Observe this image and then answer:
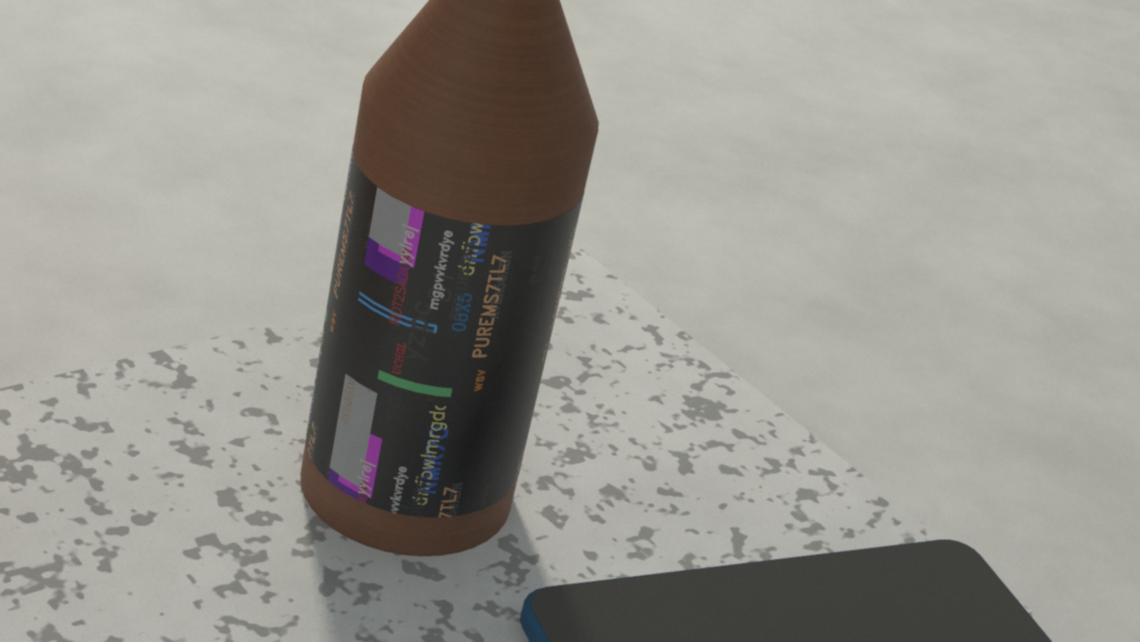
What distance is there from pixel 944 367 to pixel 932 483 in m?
0.08

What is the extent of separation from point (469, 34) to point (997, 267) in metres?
0.37

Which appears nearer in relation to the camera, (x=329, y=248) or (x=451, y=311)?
(x=451, y=311)

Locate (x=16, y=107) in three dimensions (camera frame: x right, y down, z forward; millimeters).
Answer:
(-215, -83, 786)

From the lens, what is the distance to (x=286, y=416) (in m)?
0.65

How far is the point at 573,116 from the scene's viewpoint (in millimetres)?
545

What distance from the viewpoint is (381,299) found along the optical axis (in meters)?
0.56

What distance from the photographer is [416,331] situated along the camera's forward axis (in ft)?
1.84

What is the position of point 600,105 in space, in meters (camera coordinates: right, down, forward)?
(0.013, -0.095, 0.891)

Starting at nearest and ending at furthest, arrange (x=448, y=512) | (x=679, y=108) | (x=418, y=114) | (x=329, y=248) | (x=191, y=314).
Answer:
(x=418, y=114)
(x=448, y=512)
(x=191, y=314)
(x=329, y=248)
(x=679, y=108)

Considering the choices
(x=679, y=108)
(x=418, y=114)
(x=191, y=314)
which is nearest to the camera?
(x=418, y=114)

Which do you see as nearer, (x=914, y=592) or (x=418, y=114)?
(x=418, y=114)

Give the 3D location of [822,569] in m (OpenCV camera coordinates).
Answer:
(0.078, 0.077, 0.623)

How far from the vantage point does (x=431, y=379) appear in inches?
22.38

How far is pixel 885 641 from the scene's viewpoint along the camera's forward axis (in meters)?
0.60

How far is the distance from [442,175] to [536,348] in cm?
7.0

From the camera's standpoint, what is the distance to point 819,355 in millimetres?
749

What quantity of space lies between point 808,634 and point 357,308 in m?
0.16

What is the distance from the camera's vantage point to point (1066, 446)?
730 mm

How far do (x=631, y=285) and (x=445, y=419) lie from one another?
201 millimetres

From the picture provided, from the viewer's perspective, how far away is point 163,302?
692mm

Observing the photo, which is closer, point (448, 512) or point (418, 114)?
point (418, 114)
